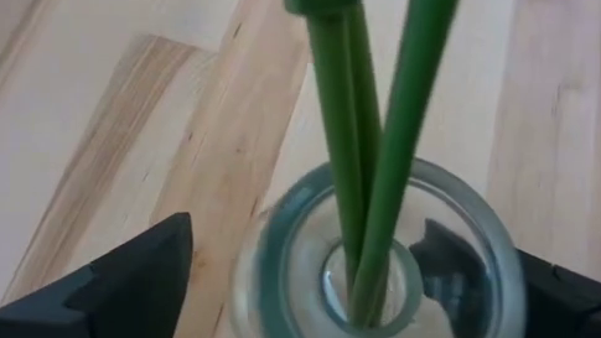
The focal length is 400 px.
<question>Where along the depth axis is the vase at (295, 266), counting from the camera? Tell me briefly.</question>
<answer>Around 0.075 metres.</answer>
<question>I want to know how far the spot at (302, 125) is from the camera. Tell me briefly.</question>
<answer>The spot at (302, 125) sits about 0.195 metres away.</answer>
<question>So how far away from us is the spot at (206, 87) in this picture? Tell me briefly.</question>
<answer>Maybe 0.195 metres.</answer>
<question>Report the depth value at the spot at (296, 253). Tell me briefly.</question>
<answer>Close to 0.076 metres.</answer>
